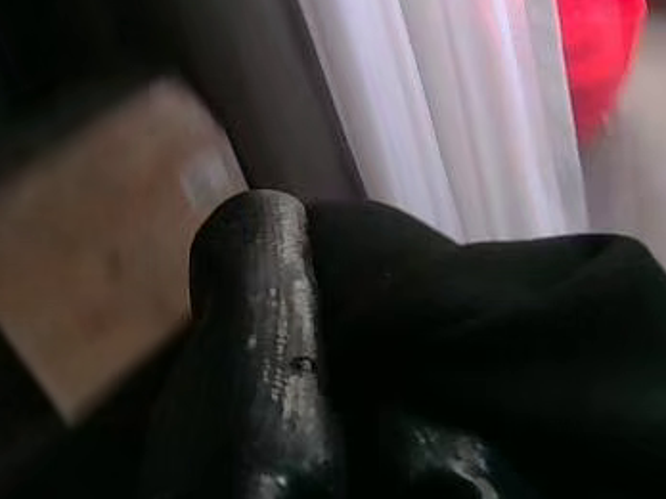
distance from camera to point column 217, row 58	0.91 meters
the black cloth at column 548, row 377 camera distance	0.07 meters
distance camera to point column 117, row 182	0.88 meters
